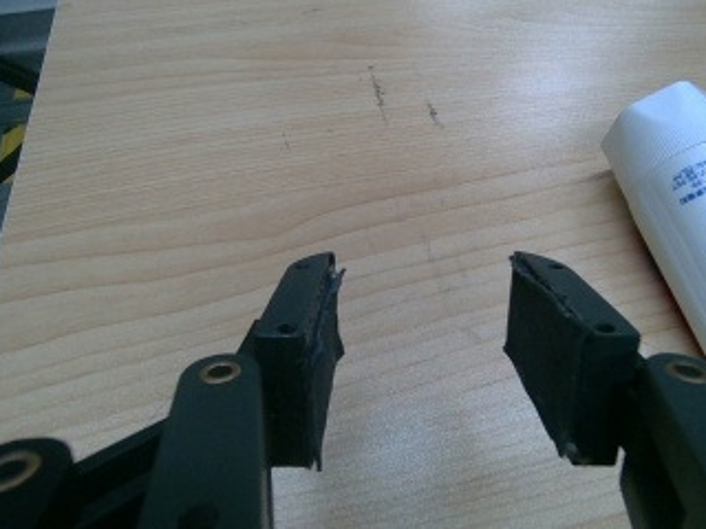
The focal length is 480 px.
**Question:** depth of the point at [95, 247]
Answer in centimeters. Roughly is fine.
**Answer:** Approximately 17cm

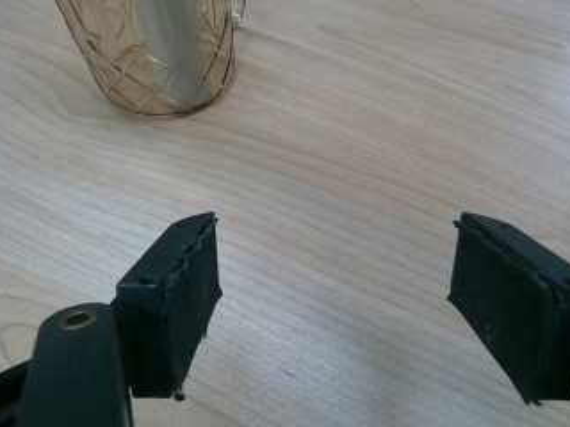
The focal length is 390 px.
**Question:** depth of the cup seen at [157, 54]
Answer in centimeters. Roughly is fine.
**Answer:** Approximately 17cm

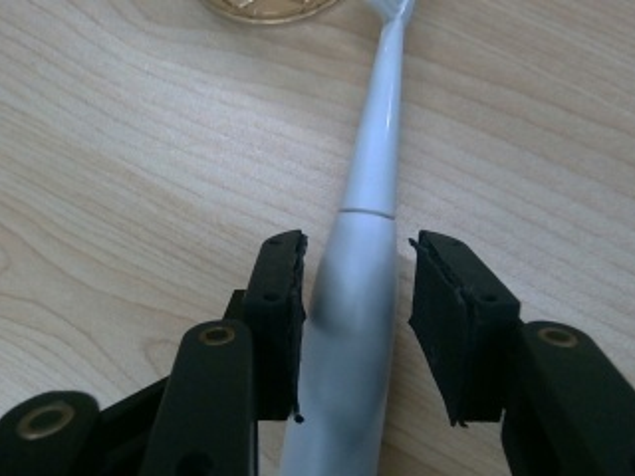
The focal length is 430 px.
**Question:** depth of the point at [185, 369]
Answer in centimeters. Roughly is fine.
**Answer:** Approximately 6cm

